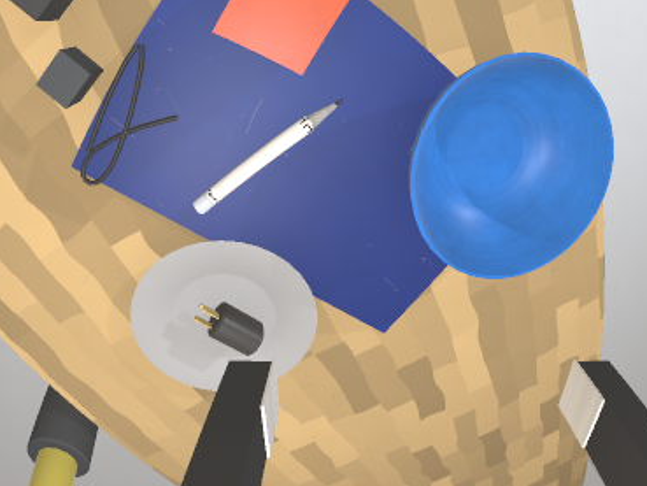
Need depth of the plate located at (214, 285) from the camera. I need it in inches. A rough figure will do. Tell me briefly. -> 15in.
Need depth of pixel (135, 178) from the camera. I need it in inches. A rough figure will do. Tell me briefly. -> 13in.
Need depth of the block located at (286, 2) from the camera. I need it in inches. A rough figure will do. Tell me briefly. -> 8in.
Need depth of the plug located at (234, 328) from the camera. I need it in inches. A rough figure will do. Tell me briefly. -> 14in.
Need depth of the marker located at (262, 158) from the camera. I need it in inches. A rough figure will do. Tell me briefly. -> 13in.
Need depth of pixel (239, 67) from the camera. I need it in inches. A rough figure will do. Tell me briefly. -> 12in.
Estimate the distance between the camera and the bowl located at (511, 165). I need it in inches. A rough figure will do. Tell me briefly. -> Close to 14in.
